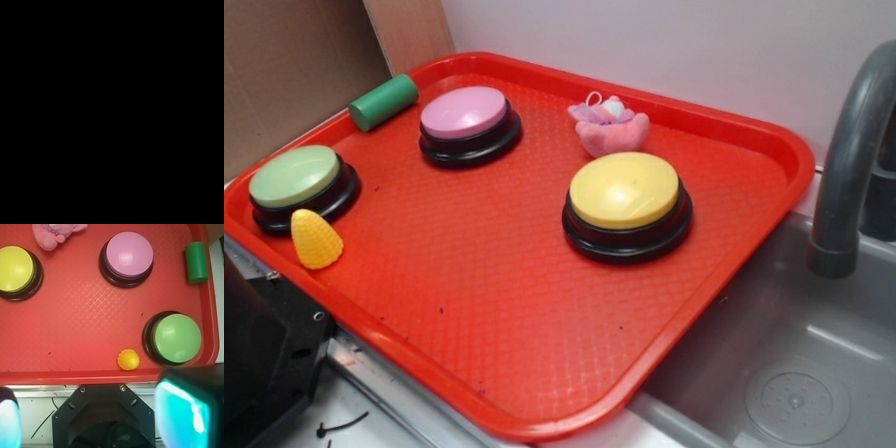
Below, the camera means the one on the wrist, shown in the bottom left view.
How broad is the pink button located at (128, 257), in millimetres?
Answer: 72 mm
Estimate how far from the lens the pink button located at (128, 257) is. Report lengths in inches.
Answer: 10.9 in
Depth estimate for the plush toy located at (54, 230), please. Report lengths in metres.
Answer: 0.283 m
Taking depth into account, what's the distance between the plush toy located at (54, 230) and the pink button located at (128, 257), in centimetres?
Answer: 12.2 cm
